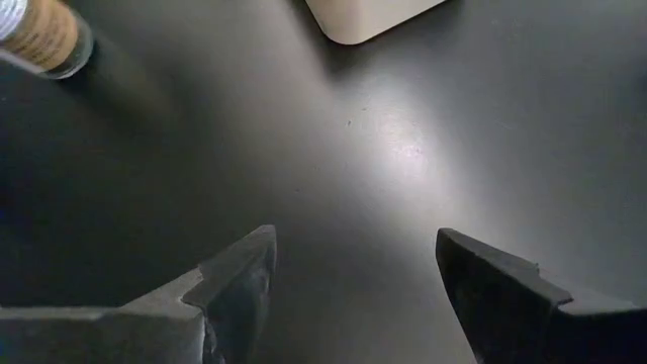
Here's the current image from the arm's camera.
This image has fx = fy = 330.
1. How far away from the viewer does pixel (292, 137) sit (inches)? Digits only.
9.6
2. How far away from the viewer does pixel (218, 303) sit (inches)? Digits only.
2.5
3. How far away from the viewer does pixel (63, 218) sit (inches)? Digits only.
10.0
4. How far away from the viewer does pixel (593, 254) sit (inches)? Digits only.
8.2
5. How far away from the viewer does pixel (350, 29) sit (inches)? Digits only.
9.4
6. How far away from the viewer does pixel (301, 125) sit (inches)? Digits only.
9.6
